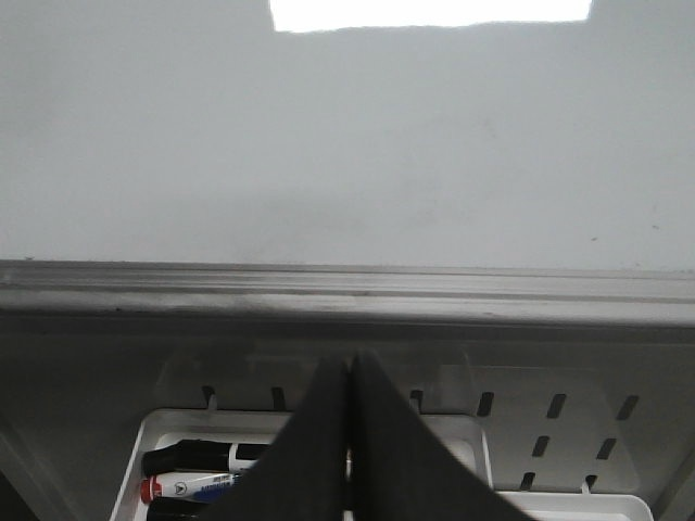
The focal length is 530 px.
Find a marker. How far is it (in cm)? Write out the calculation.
Location: (189, 455)
Endpoints: (205, 441), (206, 470)
Size in pixels = sqrt((206 - 205)**2 + (470 - 441)**2) = 29 px
Real size ~ 1.6 cm
Depth = focal length * real size / size in pixels = 530 * 1.6 / 29 = 29.2 cm
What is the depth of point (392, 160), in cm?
19.8
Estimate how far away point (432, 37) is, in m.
0.20
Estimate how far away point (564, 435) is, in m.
0.32
